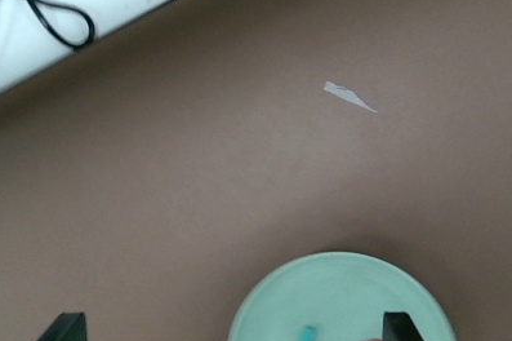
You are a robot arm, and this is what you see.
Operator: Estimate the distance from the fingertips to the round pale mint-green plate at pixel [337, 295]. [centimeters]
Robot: 30.7 cm
